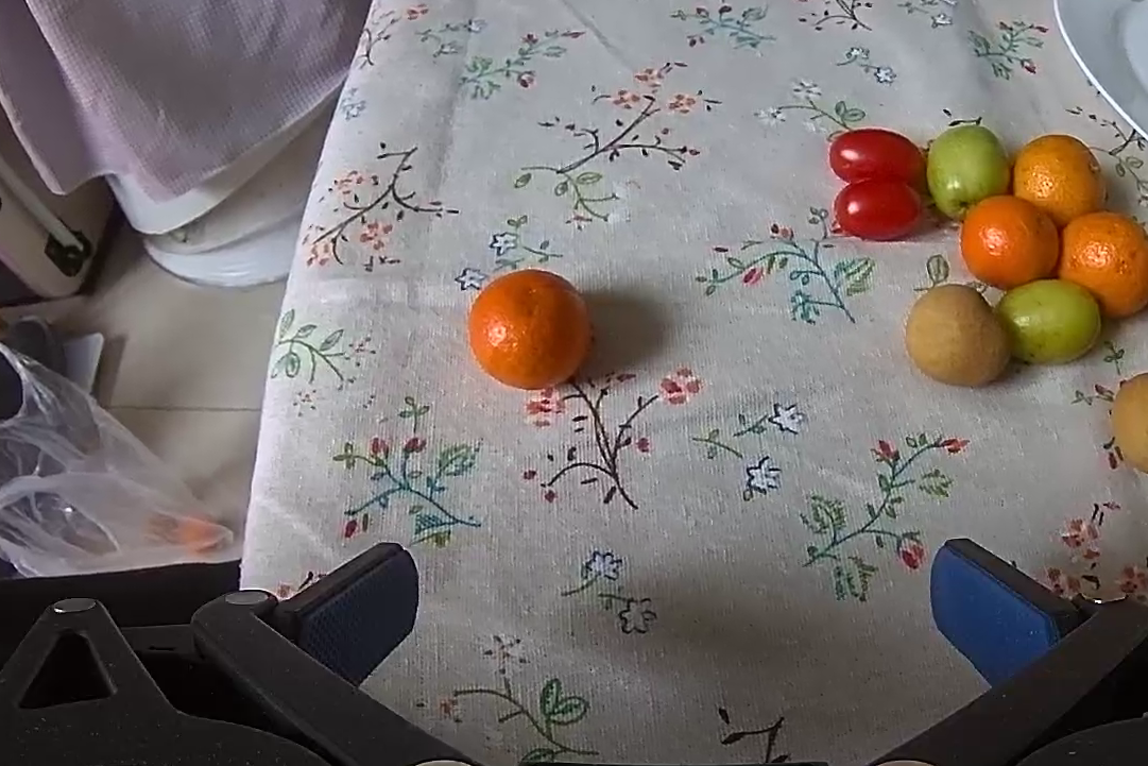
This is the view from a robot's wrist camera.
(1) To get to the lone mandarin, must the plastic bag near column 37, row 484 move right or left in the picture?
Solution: right
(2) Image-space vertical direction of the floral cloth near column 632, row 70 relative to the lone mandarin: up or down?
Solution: up
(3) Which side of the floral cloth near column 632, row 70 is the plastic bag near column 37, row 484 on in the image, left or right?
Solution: left
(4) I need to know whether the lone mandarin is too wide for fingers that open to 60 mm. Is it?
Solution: nope
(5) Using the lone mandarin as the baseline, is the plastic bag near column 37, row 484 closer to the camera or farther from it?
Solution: farther
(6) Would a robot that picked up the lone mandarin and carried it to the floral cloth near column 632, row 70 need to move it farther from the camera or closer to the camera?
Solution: farther
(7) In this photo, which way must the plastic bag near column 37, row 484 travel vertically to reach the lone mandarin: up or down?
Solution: up
